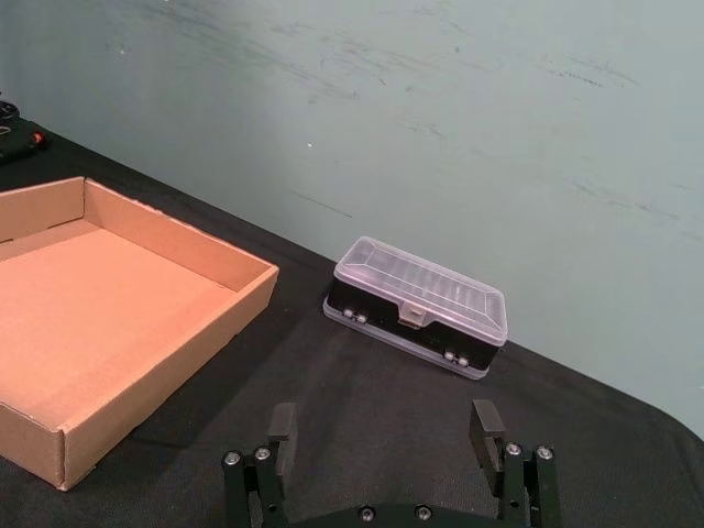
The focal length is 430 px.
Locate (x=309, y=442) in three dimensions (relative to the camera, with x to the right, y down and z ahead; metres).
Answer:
(-0.026, 0.110, 0.267)

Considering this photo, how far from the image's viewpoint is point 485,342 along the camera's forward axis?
0.361 meters

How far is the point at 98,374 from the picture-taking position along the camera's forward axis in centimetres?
25.7

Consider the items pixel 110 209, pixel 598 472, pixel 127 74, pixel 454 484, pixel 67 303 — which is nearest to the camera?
pixel 454 484

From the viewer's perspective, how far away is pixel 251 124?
755 millimetres

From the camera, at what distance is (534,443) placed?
1.090 feet

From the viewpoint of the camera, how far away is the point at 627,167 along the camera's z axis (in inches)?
23.12

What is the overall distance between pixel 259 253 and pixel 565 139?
17.88 inches

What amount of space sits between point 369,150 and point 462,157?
0.149m

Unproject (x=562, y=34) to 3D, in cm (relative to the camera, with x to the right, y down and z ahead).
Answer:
(27.6, -30.1, 56.1)

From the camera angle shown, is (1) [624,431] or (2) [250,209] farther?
(2) [250,209]

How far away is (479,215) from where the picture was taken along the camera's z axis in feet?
2.221

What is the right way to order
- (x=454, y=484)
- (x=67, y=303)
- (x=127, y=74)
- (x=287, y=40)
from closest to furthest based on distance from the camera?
(x=454, y=484), (x=67, y=303), (x=287, y=40), (x=127, y=74)

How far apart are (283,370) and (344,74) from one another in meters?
0.519

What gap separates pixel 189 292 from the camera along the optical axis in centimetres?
35.3

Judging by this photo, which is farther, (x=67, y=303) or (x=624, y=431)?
(x=624, y=431)

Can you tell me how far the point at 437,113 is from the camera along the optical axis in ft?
2.121

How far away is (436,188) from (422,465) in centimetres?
48.6

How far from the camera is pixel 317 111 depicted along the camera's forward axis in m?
0.707

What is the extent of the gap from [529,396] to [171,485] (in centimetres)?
30.0

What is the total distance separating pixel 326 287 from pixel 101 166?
309 mm

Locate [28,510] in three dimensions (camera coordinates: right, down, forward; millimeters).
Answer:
(-142, 108, 189)
